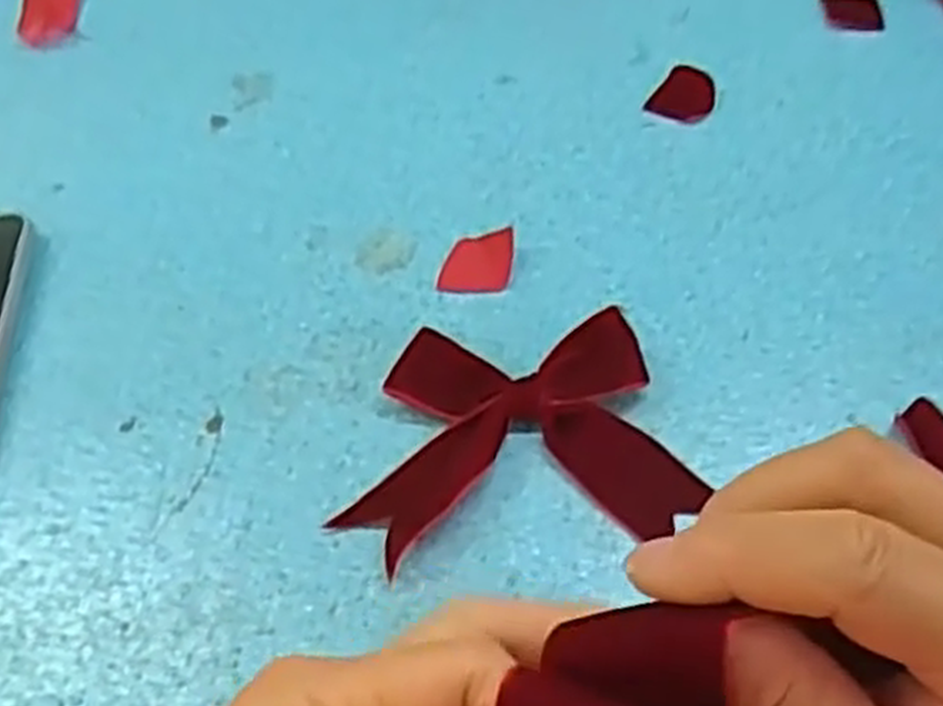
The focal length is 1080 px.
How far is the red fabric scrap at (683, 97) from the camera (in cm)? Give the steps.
Endpoints: (642, 106), (714, 105)
Real size ≈ 3.9 cm
Size in pixels = √((714 - 642)² + (106 - 105)²) = 72 px
Distance from the camera = focal length × real size / size in pixels = 1080 × 3.9 / 72 = 58.5 cm
